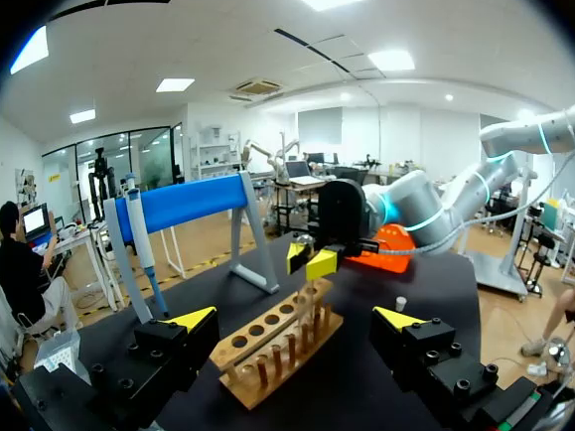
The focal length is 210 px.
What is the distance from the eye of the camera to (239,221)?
499mm

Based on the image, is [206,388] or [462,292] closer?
[206,388]

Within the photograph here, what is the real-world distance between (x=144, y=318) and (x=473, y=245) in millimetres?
3509

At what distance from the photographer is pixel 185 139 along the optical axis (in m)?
4.31

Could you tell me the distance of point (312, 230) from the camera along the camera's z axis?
32.1 cm

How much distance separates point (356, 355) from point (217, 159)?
4.98 metres

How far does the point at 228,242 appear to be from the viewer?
8.806 ft

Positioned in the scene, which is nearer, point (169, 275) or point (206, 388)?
point (206, 388)

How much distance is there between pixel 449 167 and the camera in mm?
3706

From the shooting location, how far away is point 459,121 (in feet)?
10.67

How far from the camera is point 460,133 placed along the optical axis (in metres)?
3.33

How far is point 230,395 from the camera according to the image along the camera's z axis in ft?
0.69

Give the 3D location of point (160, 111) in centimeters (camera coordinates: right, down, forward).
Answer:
(-311.5, -262.3, 405.3)

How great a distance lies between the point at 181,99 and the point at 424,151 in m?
5.57

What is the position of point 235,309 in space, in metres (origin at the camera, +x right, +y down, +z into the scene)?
(-0.112, 0.198, 0.408)

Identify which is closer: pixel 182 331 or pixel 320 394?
pixel 182 331

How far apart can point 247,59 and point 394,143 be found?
380.7 centimetres

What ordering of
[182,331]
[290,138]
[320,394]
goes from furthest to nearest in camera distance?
[290,138], [320,394], [182,331]

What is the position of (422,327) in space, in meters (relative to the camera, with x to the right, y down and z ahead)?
(0.051, 0.041, 0.059)

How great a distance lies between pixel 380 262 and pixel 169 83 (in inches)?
154.76

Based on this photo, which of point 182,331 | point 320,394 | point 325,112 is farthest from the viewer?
point 325,112

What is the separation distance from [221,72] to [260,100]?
199.4cm

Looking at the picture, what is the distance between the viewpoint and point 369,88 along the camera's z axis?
11.391 ft
